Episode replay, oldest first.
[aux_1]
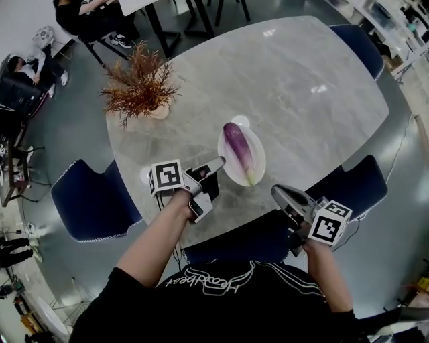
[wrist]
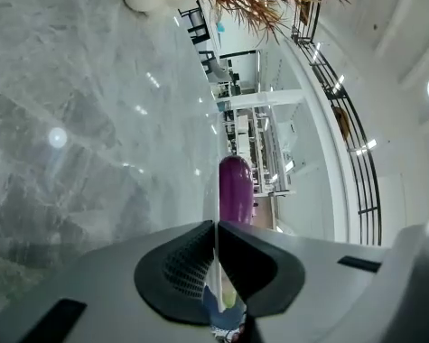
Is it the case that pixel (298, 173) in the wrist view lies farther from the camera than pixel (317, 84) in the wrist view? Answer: Yes.
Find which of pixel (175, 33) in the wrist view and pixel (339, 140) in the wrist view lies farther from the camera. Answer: Pixel (339, 140) in the wrist view is the farther one.
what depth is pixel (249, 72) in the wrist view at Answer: 5.93m or so.
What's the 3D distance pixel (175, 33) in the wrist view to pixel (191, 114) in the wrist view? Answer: Around 0.20m, point to point.
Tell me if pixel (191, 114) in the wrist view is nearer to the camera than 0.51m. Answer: Yes.
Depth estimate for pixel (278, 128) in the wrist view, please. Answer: About 2.48m.
